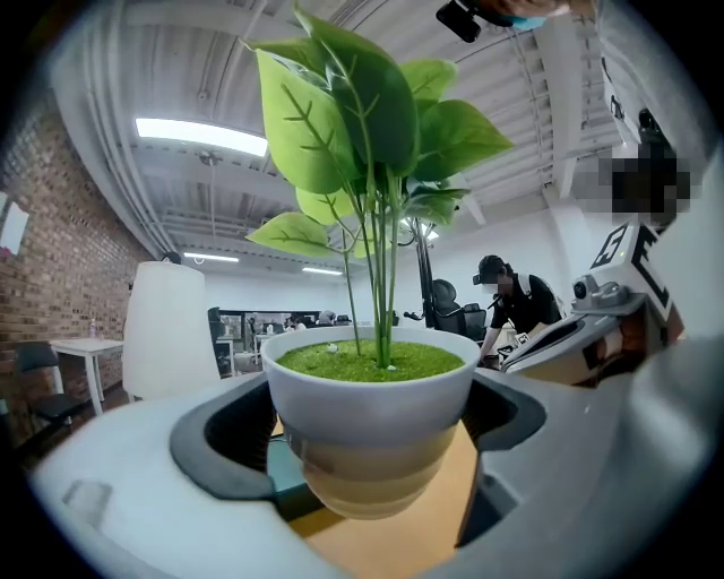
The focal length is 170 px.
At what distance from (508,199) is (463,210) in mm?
919

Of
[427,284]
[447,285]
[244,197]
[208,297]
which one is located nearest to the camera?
[427,284]

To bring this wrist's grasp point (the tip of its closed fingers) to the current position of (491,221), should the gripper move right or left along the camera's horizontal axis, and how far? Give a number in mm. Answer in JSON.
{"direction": "right", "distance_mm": 2434}

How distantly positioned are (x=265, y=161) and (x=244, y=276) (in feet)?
11.817

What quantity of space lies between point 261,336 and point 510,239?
5046 mm

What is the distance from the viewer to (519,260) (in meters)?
2.464

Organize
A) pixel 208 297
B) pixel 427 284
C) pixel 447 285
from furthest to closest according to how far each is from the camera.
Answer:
1. pixel 208 297
2. pixel 447 285
3. pixel 427 284

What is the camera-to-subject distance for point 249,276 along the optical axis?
171.17 inches

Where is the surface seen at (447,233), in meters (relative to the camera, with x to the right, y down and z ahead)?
(1.778, -1.194, 3.478)

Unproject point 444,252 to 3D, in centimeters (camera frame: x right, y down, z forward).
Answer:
(170.8, -77.3, 355.5)

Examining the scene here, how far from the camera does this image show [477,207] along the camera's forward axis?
240.4 cm

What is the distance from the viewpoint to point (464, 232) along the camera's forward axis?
321.3cm

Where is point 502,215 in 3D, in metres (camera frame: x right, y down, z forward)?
(2.600, -1.383, 2.627)

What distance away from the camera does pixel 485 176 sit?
2054 millimetres

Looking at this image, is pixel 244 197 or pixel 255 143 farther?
pixel 244 197

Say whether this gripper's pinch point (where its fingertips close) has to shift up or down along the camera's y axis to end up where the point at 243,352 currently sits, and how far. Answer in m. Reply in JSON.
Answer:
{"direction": "down", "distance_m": 1.823}

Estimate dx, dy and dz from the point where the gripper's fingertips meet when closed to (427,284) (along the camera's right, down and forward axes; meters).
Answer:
(0.234, -0.067, 0.554)

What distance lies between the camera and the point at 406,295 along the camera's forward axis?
163.85 inches

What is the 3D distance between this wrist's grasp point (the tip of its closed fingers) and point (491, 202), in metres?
3.856

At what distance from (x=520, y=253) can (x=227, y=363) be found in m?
6.147

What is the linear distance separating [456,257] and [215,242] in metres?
5.657

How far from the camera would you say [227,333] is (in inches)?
113.80

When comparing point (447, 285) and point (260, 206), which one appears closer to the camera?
point (447, 285)

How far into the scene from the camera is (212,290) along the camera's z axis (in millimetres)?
3637

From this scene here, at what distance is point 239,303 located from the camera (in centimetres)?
414.3

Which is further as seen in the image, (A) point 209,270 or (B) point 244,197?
(A) point 209,270

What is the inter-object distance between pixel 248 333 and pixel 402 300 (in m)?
4.439
